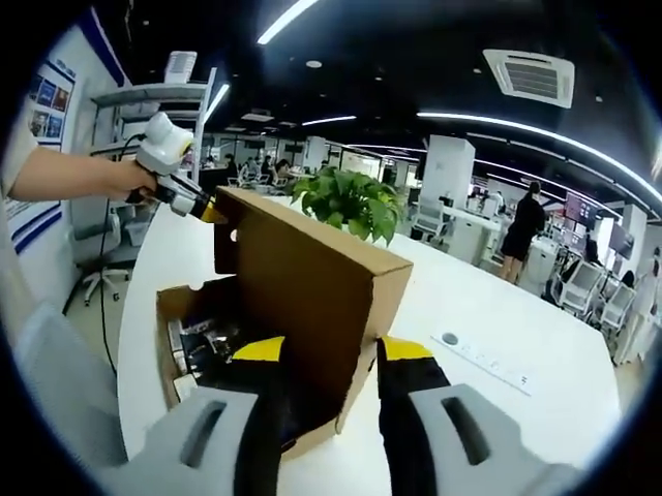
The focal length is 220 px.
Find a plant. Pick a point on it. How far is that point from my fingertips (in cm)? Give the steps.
Where the fingertips would meet: pixel (350, 333), depth ≈ 12.8 cm
Plant: pixel (343, 196), depth ≈ 60.5 cm
Ahead = object depth - fingertip depth = 60.5 - 12.8 = 47.7 cm
Right of the fingertips ≈ 2.2 cm
Down from the fingertips ≈ -18.9 cm
Distance = sqrt(ahead^2 + right^2 + down^2) = sqrt(47.7^2 + 2.2^2 + (-18.9)^2) = 51.4 cm
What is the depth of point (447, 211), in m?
2.97
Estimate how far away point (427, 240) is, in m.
3.32
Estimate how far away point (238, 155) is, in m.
5.57
